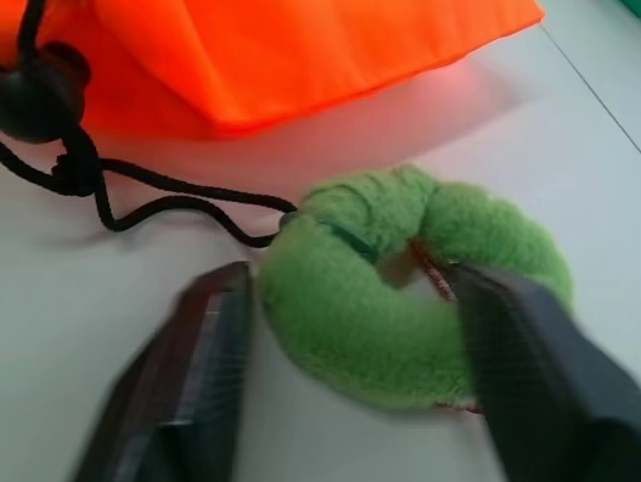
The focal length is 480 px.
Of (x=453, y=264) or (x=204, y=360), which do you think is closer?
(x=204, y=360)

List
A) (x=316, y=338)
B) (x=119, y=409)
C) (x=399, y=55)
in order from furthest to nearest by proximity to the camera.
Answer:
1. (x=399, y=55)
2. (x=316, y=338)
3. (x=119, y=409)

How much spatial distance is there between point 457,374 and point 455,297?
0.015 meters

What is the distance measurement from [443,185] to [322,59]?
4.6 centimetres

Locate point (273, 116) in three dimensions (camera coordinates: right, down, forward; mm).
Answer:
(-12, -31, 118)

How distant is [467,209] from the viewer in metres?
0.115

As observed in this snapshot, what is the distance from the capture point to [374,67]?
13.6 centimetres

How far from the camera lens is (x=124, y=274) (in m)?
0.101

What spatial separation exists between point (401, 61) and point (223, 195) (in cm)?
6.7

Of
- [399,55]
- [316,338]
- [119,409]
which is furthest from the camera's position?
[399,55]

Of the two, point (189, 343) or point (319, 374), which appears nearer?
point (189, 343)

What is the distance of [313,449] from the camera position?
92 mm

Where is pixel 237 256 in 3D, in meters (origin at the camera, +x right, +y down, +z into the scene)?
(-0.020, 0.004, 0.114)

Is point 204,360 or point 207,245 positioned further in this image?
point 207,245

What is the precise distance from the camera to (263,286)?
0.334 feet

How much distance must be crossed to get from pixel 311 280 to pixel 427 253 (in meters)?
0.039

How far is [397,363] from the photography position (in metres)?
0.093

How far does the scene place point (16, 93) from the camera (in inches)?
3.32

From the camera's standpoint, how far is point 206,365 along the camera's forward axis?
0.066 meters

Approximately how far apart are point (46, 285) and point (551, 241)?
11.3cm

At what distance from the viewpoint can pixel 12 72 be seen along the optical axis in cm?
8.4

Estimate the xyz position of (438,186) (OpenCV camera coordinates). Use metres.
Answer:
(0.029, -0.013, 0.119)
